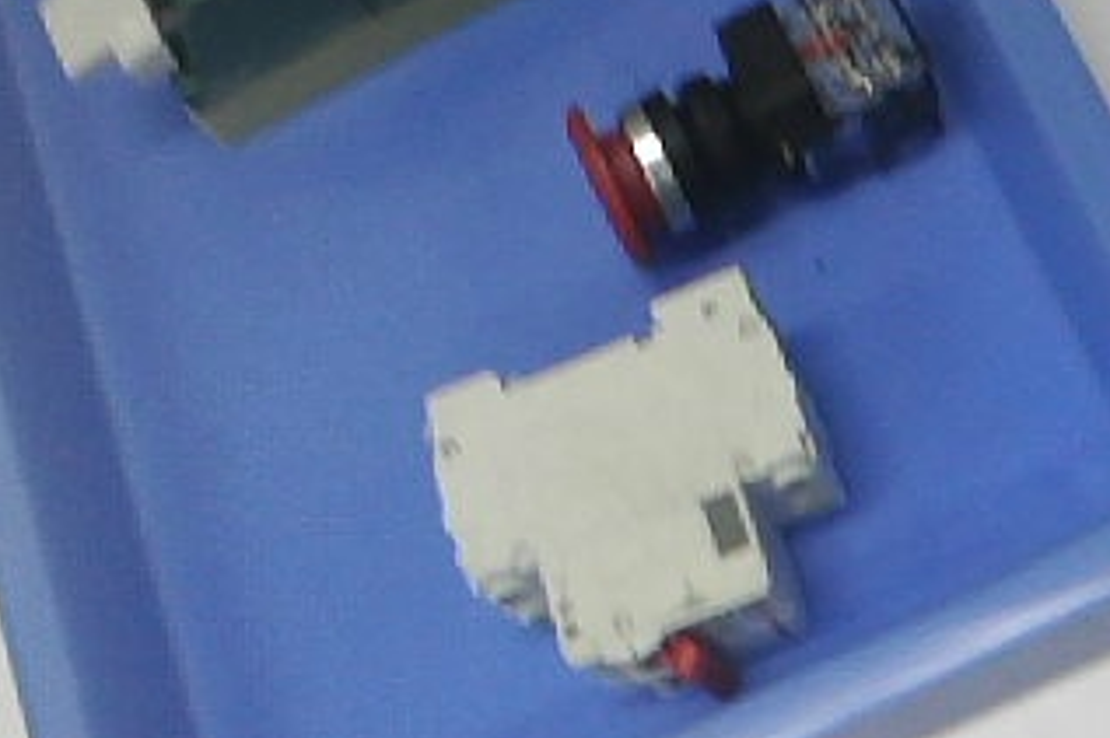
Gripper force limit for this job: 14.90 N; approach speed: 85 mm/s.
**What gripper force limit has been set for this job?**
The gripper force limit is 14.90 N.

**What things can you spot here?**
I can see a blue tray, a pale circuit-breaker-like device, a black part with a red cap, and a partly visible dark greenish-gray object with a white piece beside it.

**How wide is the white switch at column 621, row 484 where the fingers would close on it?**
7.5 cm

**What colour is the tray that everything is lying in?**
The tray is blue.

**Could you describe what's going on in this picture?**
A few electrical-looking parts are spread out in a shallow blue tray, seen at an angle. A pale blocky device with a small red lever lies near the middle, and a dark part with a red mushroom-shaped cap lies above it. Part of a dark greenish-gray object with a white piece beside it shows at the top left.

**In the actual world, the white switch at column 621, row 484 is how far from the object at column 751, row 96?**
9.0 cm

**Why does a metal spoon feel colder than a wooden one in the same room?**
Metal conducts heat away from your hand faster than wood does, so it feels colder even at the same temperature.

